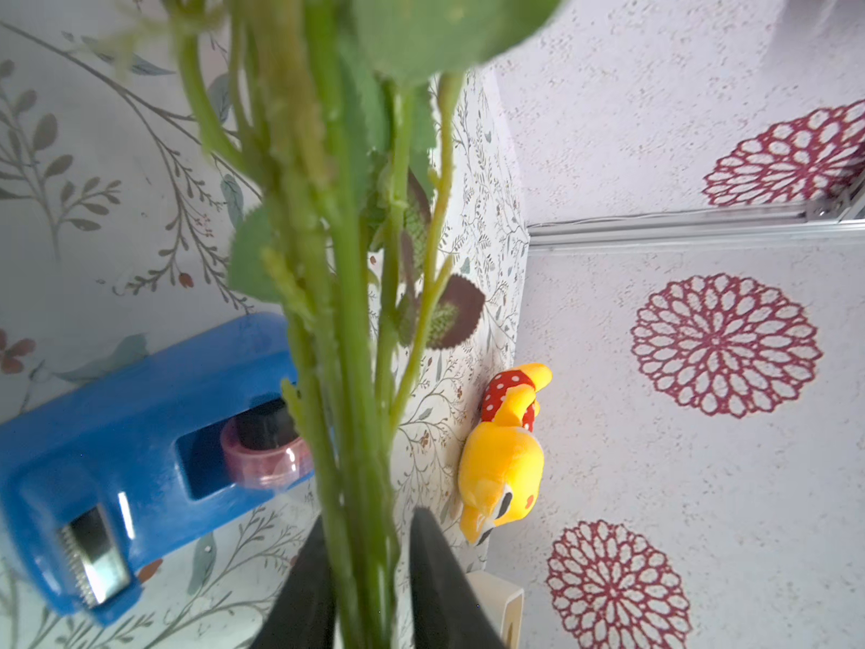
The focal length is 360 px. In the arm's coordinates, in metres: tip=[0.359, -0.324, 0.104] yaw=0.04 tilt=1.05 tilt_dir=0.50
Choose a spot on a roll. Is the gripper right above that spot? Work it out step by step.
Roll: pixel (263, 458)
Spot straight below the gripper: (265, 478)
Offset right in the image ≈ -0.001 m
Offset up in the image ≈ 0.007 m
Image right, in the arm's axes = (cos(yaw), sin(yaw)) = (cos(0.04), sin(0.04)) = (0.999, 0.040)
Image up, in the arm's axes = (-sin(yaw), cos(yaw)) = (-0.040, 0.999)
Move = offset right × image right + offset up × image up = -0.001 × (0.999, 0.040) + 0.007 × (-0.040, 0.999) = (-0.001, 0.007) m
Target = tip + move = (0.359, -0.324) + (-0.001, 0.007) = (0.358, -0.317) m
Distance to move = √((-0.001)² + 0.007²) = 0.007 m
Lined up (within 0.02 m)? 0.007 < 0.02, so yes
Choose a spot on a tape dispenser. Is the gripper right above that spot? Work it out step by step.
Tape dispenser: pixel (131, 444)
Spot straight below the gripper: (265, 478)
Offset right in the image ≈ -0.032 m
Offset up in the image ≈ 0.018 m
Image right, in the arm's axes = (cos(yaw), sin(yaw)) = (cos(0.04), sin(0.04)) = (0.999, 0.040)
Image up, in the arm's axes = (-sin(yaw), cos(yaw)) = (-0.040, 0.999)
Move = offset right × image right + offset up × image up = -0.032 × (0.999, 0.040) + 0.018 × (-0.040, 0.999) = (-0.033, 0.017) m
Target = tip + move = (0.359, -0.324) + (-0.033, 0.017) = (0.326, -0.307) m
Distance to move = √((-0.033)² + 0.017²) = 0.037 m
Lined up (within 0.02 m)? 0.037 ≥ 0.02, so no
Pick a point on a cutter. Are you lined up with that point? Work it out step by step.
Cutter: pixel (92, 557)
Spot straight below the gripper: (265, 478)
Offset right in the image ≈ -0.044 m
Offset up in the image ≈ -0.002 m
Image right, in the arm's axes = (cos(yaw), sin(yaw)) = (cos(0.04), sin(0.04)) = (0.999, 0.040)
Image up, in the arm's axes = (-sin(yaw), cos(yaw)) = (-0.040, 0.999)
Move = offset right × image right + offset up × image up = -0.044 × (0.999, 0.040) + (-0.002) × (-0.040, 0.999) = (-0.044, -0.004) m
Target = tip + move = (0.359, -0.324) + (-0.044, -0.004) = (0.315, -0.328) m
Distance to move = √((-0.044)² + (-0.004)²) = 0.044 m
Lined up (within 0.02 m)? 0.044 ≥ 0.02, so no
